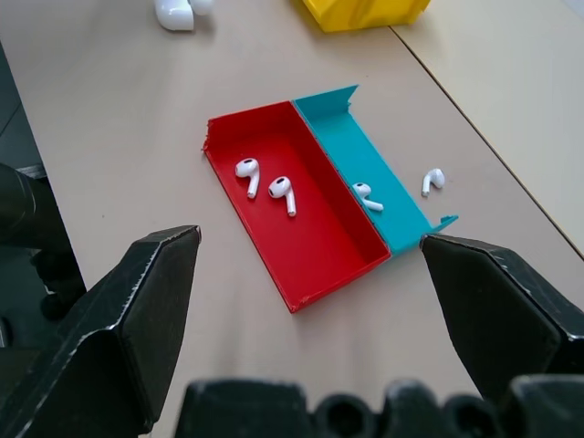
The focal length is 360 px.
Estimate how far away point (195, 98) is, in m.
0.310
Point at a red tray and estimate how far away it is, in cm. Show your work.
Position in the image: (319, 228)
Endpoints: (242, 221), (336, 170)
Apparent size = √((336 − 242)² + (221 − 170)²) = 107 px
Real size ≈ 7.9 cm
Distance = focal length × real size / apparent size = 360 × 7.9 / 107 = 26.6 cm
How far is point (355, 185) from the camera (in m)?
0.298
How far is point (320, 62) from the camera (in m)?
0.377
